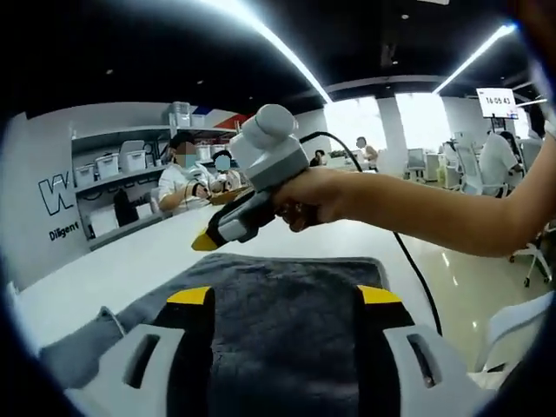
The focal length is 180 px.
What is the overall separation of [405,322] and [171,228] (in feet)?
2.835

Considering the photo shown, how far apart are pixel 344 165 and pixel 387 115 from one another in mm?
3066

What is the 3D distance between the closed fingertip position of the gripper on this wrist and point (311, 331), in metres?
0.072

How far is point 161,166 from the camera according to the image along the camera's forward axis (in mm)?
1974

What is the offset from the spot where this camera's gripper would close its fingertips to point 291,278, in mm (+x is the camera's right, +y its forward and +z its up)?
(16, 111, -44)

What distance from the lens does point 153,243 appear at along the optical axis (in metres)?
0.524

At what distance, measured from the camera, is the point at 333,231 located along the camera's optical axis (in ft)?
1.213

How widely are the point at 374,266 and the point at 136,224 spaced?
234.0 cm

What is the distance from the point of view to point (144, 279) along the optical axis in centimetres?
28.2

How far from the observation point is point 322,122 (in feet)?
16.930

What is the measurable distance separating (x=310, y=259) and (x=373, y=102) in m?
5.809

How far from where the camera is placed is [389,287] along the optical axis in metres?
0.171

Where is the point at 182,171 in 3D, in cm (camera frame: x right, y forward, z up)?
(-79.3, 131.5, 29.8)

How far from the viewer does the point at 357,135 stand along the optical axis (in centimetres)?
479.9

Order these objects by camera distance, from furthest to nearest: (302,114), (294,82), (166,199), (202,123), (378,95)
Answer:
(302,114) → (378,95) → (294,82) → (202,123) → (166,199)

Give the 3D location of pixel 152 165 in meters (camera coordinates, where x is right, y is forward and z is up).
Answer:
(-2.054, 2.356, 0.687)

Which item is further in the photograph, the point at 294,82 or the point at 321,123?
the point at 321,123

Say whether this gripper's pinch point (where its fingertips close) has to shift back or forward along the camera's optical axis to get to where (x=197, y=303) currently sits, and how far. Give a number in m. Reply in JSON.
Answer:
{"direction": "back", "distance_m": 0.047}

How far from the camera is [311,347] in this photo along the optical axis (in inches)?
4.78

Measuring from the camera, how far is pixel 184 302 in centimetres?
7.7

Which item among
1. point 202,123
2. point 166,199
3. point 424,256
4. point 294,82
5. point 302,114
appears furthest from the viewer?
point 302,114

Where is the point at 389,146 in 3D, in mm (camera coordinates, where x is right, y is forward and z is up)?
(3129, 4424, 1793)

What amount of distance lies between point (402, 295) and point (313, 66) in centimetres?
425.2

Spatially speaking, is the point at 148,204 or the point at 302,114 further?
the point at 302,114

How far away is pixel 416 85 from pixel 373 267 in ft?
19.833

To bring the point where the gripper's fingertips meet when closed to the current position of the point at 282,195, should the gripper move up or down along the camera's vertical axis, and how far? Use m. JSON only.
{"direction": "up", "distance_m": 0.063}

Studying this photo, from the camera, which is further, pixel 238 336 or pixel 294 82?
pixel 294 82
